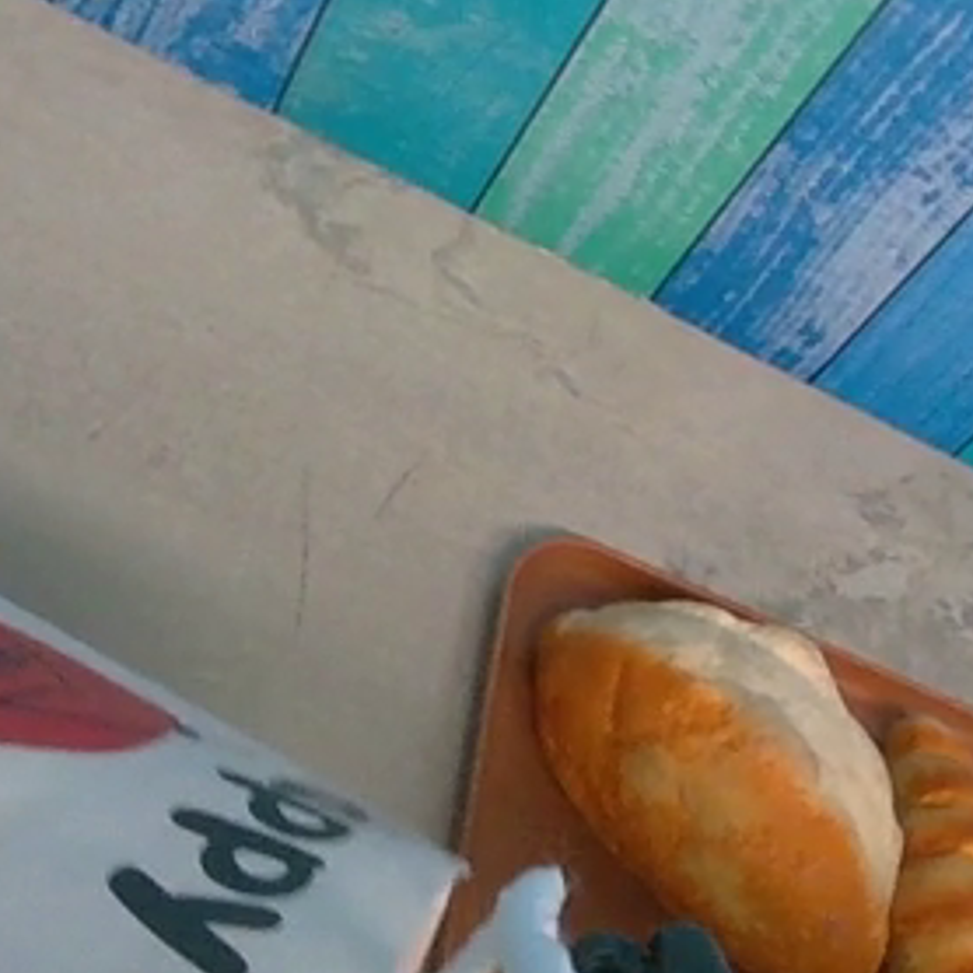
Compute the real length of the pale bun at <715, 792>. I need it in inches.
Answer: 5.7
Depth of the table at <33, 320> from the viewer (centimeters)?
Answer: 43.7
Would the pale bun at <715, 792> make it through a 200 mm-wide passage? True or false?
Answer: True
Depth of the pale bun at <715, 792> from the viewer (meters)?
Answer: 0.413
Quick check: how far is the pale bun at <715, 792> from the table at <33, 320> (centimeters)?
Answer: 26.4
